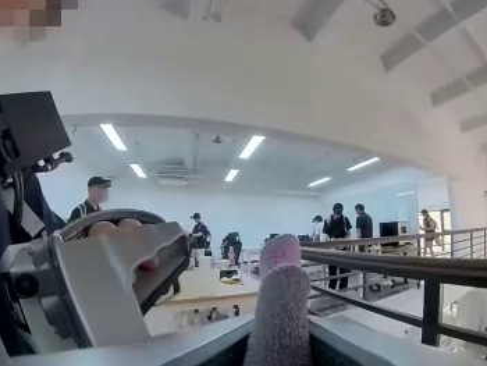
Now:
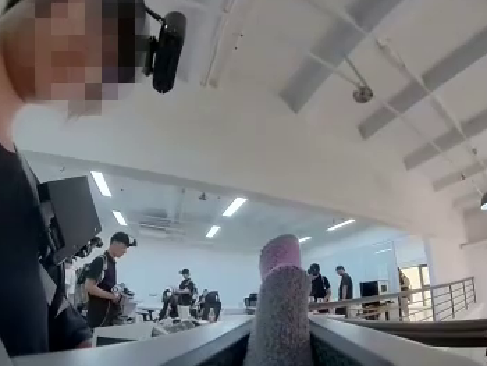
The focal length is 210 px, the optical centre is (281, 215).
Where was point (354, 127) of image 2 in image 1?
[375, 57]
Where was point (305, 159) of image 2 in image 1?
[322, 91]
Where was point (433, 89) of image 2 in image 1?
[463, 19]
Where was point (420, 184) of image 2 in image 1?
[448, 123]
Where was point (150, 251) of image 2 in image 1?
[173, 199]
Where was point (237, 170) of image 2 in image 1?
[248, 105]
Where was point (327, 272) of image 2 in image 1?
[349, 211]
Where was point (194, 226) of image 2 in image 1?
[212, 171]
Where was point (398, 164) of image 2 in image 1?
[425, 100]
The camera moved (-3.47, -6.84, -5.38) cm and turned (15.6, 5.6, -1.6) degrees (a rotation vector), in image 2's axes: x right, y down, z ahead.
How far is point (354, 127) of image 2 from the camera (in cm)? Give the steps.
Match in image 1: (375, 57)
Lens distortion: too large to triangulate
Depth by eye ≈ 362.5 cm
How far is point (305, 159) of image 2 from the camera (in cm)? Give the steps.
Match in image 1: (322, 91)
Lens distortion: too large to triangulate
Depth by eye ≈ 278.9 cm
